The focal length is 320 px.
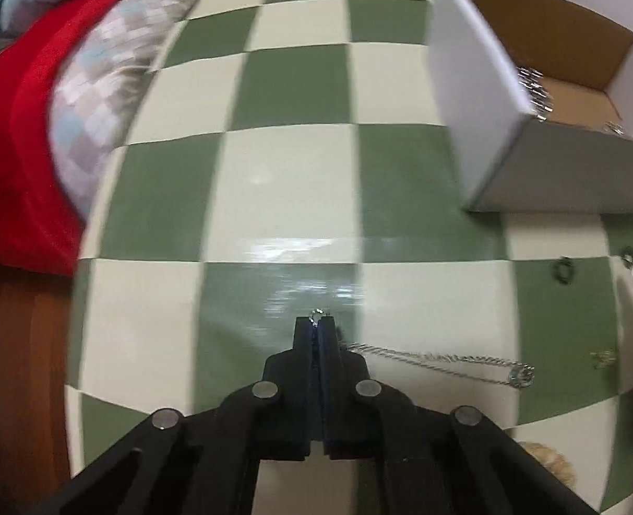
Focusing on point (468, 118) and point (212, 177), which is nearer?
point (468, 118)

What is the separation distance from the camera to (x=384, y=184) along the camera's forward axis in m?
0.156

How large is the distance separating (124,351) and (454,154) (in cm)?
20.5

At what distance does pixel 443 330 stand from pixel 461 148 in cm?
8.9

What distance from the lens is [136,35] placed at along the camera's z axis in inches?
9.53

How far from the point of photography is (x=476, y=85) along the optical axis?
0.110 meters

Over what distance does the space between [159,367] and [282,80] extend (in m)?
0.186

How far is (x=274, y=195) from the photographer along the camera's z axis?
0.527 feet

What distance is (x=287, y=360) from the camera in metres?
0.091

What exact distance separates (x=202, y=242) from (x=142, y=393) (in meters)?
0.086

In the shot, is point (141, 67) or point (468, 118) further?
point (141, 67)

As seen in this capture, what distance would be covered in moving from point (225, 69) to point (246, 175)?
3.98 inches

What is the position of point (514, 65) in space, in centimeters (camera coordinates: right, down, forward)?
(14.5, -13.7, 16.8)

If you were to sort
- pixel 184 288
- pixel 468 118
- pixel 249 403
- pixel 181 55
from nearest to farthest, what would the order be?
pixel 249 403
pixel 468 118
pixel 184 288
pixel 181 55

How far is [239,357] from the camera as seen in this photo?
0.453 feet

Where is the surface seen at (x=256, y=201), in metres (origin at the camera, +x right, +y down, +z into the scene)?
(-0.031, -0.029, 0.160)

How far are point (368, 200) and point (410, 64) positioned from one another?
112mm

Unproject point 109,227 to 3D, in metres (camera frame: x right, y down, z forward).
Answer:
(-0.127, -0.017, 0.166)

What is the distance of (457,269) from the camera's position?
0.459 ft

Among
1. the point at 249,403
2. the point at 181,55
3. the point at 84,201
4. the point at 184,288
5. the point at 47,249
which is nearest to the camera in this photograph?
the point at 249,403

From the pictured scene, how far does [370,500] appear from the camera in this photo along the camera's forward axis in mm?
112

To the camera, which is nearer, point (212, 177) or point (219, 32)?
point (212, 177)

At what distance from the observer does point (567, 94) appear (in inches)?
6.40
